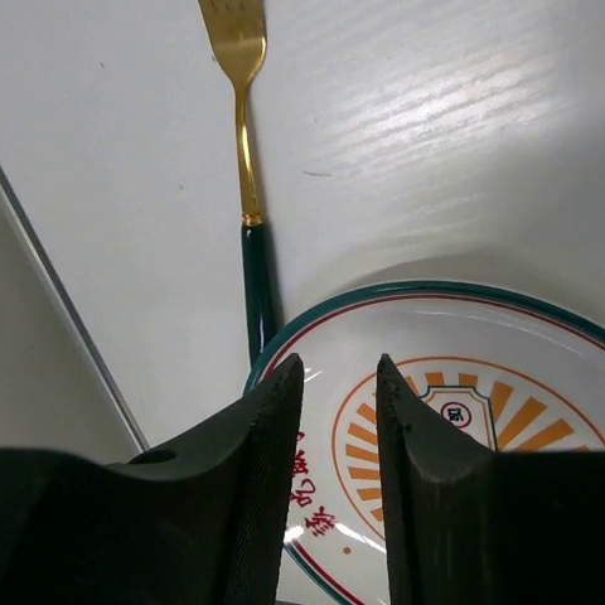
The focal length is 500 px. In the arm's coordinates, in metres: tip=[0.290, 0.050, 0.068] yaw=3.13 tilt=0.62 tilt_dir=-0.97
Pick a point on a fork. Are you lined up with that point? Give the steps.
Fork: at (235, 22)
Going straight down, the gripper lands at: (387, 309)
Gap right in the image ≈ -0.061 m
Gap up in the image ≈ 0.099 m
Image right, in the arm's axes = (cos(yaw), sin(yaw)) = (cos(3.13), sin(3.13)) = (-1.000, 0.012)
Image up, in the arm's axes = (-sin(yaw), cos(yaw)) = (-0.012, -1.000)
Move = gap right × image right + gap up × image up = -0.061 × (-1.000, 0.012) + 0.099 × (-0.012, -1.000) = (0.060, -0.100) m
Target = tip + move = (0.290, 0.050) + (0.060, -0.100) = (0.350, -0.050) m
Length of the move = √(0.060² + (-0.100)²) = 0.117 m
Lined up (within 0.02 m)? 0.117 ≥ 0.02, so no
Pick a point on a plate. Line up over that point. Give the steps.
Plate: at (528, 377)
Going straight down, the gripper lands at: (387, 309)
Gap right in the image ≈ 0.053 m
Gap up in the image ≈ -0.021 m
Image right, in the arm's axes = (cos(yaw), sin(yaw)) = (cos(3.13), sin(3.13)) = (-1.000, 0.012)
Image up, in the arm's axes = (-sin(yaw), cos(yaw)) = (-0.012, -1.000)
Move = gap right × image right + gap up × image up = 0.053 × (-1.000, 0.012) + (-0.021) × (-0.012, -1.000) = (-0.053, 0.022) m
Target = tip + move = (0.290, 0.050) + (-0.053, 0.022) = (0.237, 0.072) m
Length of the move = √((-0.053)² + 0.022²) = 0.057 m
Lined up before moving (within 0.02 m)? 0.057 ≥ 0.02, so no
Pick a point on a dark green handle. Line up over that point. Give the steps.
Dark green handle: at (260, 301)
Going straight down, the gripper lands at: (387, 309)
Gap right in the image ≈ -0.058 m
Gap up in the image ≈ -0.007 m
Image right, in the arm's axes = (cos(yaw), sin(yaw)) = (cos(3.13), sin(3.13)) = (-1.000, 0.012)
Image up, in the arm's axes = (-sin(yaw), cos(yaw)) = (-0.012, -1.000)
Move = gap right × image right + gap up × image up = -0.058 × (-1.000, 0.012) + (-0.007) × (-0.012, -1.000) = (0.058, 0.006) m
Target = tip + move = (0.290, 0.050) + (0.058, 0.006) = (0.348, 0.056) m
Length of the move = √(0.058² + 0.006²) = 0.058 m
Lined up before moving (within 0.02 m)? 0.058 ≥ 0.02, so no
